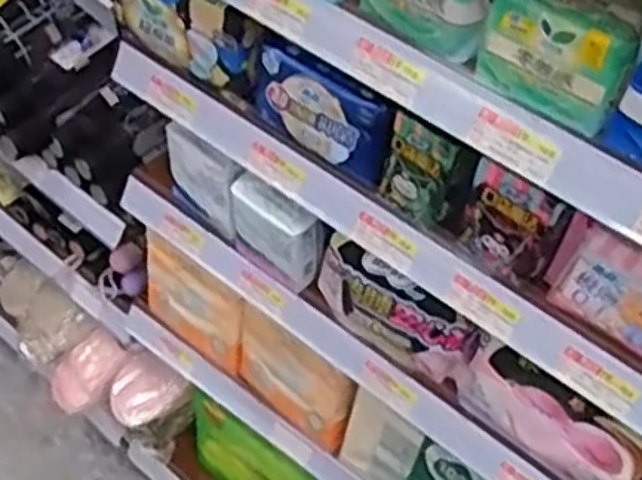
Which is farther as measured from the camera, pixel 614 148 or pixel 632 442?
pixel 632 442

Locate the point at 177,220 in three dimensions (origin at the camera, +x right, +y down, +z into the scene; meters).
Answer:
(-0.169, -0.024, 1.060)

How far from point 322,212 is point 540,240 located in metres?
0.22

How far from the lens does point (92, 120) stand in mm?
1177

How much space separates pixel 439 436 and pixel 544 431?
0.454ft

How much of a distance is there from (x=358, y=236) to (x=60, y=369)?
0.86m

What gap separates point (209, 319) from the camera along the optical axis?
118.7 centimetres

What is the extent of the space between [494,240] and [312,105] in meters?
0.20

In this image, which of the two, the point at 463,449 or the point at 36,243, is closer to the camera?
the point at 463,449

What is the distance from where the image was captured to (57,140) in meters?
1.19

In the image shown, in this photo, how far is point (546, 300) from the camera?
75.6 cm

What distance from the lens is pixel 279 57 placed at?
31.44 inches

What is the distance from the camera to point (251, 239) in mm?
1005

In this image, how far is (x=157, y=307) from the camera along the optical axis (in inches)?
48.72

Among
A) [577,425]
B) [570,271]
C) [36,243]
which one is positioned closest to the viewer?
[570,271]

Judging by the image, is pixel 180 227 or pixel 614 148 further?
pixel 180 227

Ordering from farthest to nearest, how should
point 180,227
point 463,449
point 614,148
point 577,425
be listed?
1. point 180,227
2. point 463,449
3. point 577,425
4. point 614,148

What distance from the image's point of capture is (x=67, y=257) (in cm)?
142.7

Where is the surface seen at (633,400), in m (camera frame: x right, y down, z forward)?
(0.244, 0.125, 0.724)

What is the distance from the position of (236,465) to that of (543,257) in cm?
78.5

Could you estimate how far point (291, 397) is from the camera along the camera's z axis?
1154 mm

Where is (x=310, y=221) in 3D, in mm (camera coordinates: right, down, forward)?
(-10, -19, 907)

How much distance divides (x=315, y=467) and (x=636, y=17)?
2.572 ft
